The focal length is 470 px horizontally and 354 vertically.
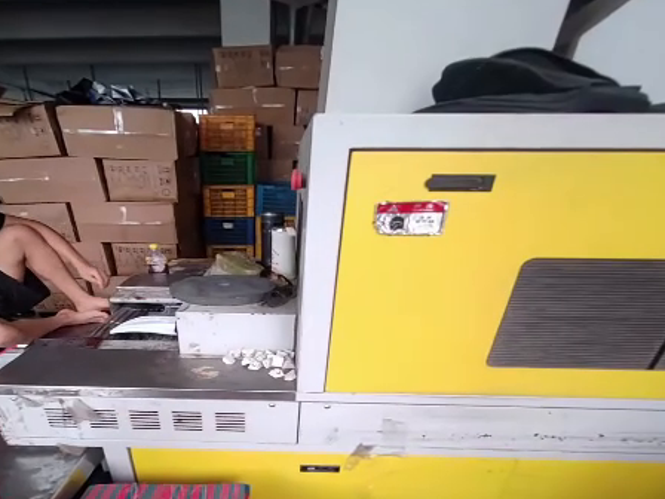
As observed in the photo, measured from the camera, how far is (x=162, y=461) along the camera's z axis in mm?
841

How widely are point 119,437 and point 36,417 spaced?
17.5cm

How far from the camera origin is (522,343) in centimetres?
79.6

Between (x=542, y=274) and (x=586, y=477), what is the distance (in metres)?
0.635

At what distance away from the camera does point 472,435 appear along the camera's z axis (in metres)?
0.880

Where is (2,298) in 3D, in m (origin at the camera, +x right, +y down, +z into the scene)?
(-1.167, 0.198, 1.532)

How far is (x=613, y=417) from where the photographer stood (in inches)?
34.80

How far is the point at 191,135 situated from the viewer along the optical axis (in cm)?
346.9

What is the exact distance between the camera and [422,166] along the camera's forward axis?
710mm

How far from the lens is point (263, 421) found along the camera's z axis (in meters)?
0.825

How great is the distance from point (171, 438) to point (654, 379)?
0.902 meters

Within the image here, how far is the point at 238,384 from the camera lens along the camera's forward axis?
82.9 cm

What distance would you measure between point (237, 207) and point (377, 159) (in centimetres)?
320.0

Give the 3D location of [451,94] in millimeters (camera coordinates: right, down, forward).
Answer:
(167, -288, 860)

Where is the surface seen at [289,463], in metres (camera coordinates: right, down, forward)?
(-0.082, 0.581, 0.866)

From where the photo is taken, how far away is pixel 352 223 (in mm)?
744

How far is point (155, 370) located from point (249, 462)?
0.331 metres

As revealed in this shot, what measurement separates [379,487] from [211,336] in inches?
22.71

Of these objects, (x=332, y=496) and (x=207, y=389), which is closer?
(x=207, y=389)
